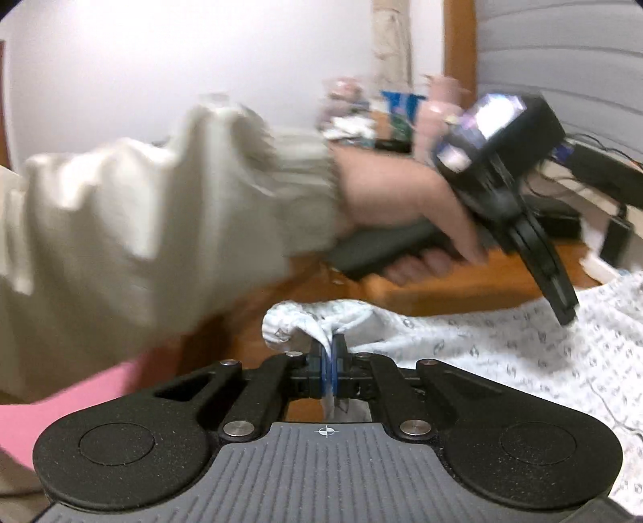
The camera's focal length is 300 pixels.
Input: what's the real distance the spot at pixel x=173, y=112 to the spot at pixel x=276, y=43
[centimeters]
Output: 69.0 cm
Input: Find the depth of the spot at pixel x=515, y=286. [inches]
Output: 13.7 in
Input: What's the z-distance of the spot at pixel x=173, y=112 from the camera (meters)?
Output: 1.407 m
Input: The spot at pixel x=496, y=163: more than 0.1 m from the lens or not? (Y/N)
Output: Y
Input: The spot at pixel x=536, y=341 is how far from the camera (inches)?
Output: 9.8 in
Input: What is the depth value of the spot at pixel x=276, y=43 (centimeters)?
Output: 125.9 cm
